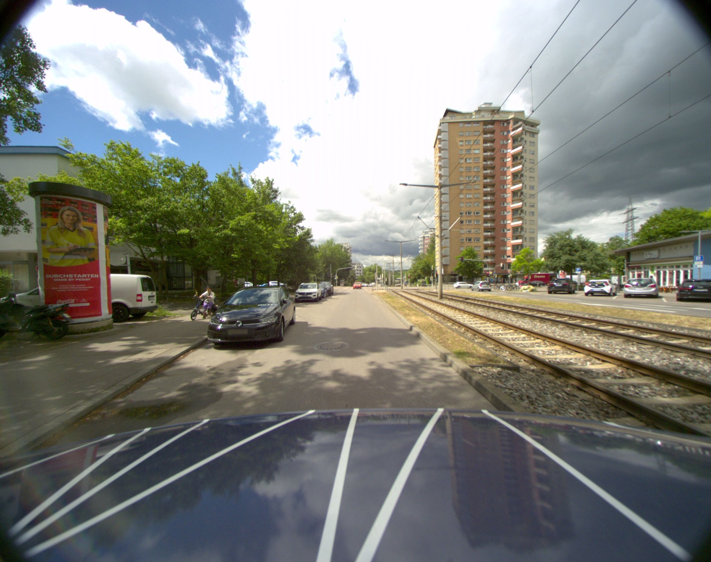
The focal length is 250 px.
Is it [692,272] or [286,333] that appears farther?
[692,272]

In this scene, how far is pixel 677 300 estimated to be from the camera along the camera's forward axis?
16425 mm

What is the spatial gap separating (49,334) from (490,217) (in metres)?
91.0

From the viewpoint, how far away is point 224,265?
18.2m

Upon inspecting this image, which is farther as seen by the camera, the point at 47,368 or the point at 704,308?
the point at 704,308

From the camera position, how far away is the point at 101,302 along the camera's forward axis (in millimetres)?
7536

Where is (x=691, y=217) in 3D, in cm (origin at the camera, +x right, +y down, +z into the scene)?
(5739, -1133, 4281)

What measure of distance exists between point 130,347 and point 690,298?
31.0m

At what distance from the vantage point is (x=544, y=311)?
39.1 ft

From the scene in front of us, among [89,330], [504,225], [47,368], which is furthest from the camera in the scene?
[504,225]

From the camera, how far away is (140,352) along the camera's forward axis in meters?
5.85

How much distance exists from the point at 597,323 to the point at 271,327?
11.2m

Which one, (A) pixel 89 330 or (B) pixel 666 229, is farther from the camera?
(B) pixel 666 229

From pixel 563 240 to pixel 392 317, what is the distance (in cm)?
3951

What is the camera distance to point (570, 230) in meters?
37.4

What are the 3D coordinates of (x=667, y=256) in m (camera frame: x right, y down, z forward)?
(35.46, -3.05, 28.49)

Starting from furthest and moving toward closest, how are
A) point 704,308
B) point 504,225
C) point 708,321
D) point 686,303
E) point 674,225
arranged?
point 504,225 → point 674,225 → point 686,303 → point 704,308 → point 708,321

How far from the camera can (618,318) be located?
910cm

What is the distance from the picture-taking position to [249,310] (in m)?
6.56

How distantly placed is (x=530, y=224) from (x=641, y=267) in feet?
164

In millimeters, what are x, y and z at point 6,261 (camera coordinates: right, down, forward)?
(-24357, -1517, 17381)

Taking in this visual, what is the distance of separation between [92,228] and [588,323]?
1678cm

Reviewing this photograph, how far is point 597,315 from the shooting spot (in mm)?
9961
